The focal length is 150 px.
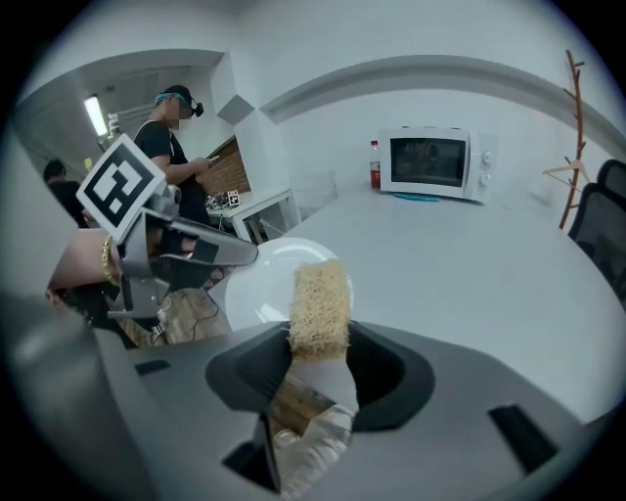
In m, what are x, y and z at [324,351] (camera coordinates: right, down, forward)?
(0.006, 0.074, 0.095)

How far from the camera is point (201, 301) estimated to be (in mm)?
1301

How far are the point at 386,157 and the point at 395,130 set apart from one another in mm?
103

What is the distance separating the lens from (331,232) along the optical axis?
356mm

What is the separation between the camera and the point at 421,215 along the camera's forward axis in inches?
14.02

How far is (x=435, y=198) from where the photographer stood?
44.0 centimetres

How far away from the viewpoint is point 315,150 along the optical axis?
1040mm

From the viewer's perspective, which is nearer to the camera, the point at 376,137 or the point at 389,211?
the point at 389,211

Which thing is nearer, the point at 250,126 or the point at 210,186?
the point at 250,126

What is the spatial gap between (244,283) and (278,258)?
52 millimetres

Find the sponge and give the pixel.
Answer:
(320, 304)

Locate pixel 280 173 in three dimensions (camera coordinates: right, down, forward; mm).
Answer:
(-330, -699, 1253)

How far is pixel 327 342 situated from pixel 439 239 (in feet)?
1.01

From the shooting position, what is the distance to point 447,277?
0.18 m

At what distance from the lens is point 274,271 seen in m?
0.18

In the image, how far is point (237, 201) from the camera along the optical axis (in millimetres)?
858

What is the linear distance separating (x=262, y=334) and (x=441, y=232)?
1.245ft

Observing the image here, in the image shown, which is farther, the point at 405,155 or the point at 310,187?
the point at 310,187
